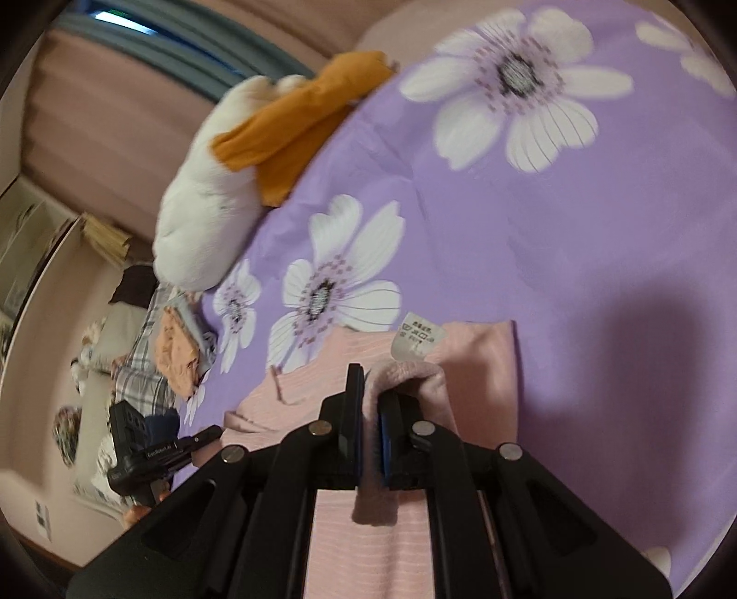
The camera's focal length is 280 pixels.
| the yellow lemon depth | Can't see any yellow lemon |
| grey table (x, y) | Can't see any grey table |
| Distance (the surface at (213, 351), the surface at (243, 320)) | 194 mm |
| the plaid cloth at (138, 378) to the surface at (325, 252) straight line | 1145 mm |
